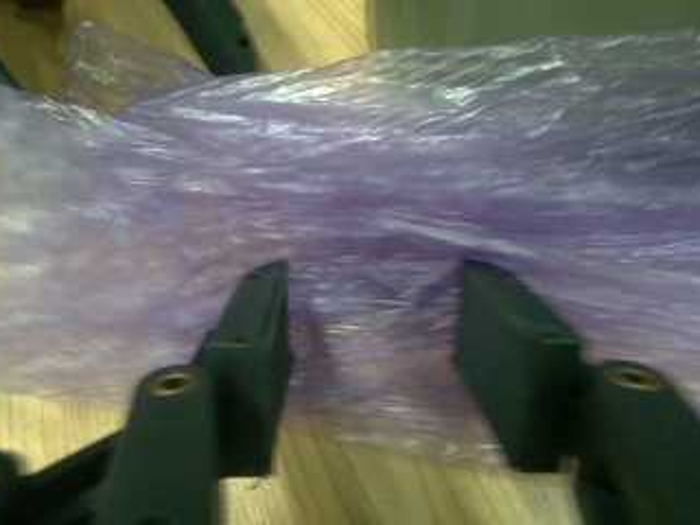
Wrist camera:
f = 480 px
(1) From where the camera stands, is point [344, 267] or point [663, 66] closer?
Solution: It's point [344, 267].
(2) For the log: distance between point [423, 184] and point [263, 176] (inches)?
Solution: Around 1.7 inches.
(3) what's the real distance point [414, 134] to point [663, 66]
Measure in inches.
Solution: ~3.4 inches
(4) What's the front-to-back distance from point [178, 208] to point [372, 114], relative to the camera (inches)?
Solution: Point [372, 114] sits 1.0 inches further back.
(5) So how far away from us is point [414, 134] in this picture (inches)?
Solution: Roughly 5.5 inches.
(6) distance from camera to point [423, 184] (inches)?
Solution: Roughly 4.8 inches from the viewpoint.
